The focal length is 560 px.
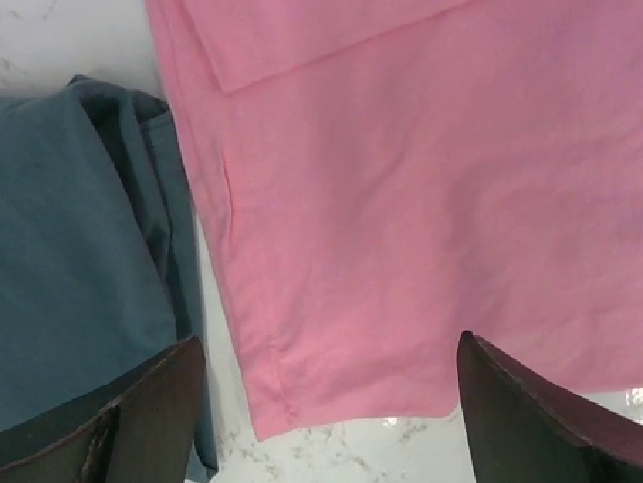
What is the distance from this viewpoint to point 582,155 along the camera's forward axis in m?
0.236

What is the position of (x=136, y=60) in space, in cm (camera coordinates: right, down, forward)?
(-8.6, -8.4, 26.8)

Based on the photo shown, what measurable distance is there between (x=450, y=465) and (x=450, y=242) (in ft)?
0.385

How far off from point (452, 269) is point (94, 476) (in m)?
0.201

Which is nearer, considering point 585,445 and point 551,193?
point 585,445

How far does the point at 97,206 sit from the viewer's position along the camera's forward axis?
24.6cm

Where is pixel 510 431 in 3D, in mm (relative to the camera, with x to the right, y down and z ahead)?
(36, 36, 104)

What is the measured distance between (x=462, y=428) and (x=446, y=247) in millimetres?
93

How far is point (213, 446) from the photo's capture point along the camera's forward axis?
293mm

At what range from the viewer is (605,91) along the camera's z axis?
230 millimetres

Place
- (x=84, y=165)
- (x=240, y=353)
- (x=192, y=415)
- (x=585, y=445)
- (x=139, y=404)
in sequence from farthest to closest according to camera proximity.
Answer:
(x=240, y=353), (x=84, y=165), (x=192, y=415), (x=139, y=404), (x=585, y=445)

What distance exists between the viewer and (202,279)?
11.17 inches

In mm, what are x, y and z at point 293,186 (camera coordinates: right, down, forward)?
(-13, -25, 264)

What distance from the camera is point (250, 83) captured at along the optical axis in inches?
10.14

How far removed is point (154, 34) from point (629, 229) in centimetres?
23.0

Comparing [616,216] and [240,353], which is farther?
[240,353]

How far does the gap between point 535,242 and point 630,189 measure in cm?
4.4

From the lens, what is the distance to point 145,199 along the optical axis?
10.17 inches

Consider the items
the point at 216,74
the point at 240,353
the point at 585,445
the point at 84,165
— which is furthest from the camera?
the point at 240,353

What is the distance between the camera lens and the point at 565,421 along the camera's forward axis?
3.42 inches

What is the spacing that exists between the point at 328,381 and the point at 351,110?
133mm

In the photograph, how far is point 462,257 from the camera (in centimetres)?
25.5

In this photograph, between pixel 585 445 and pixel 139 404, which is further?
pixel 139 404
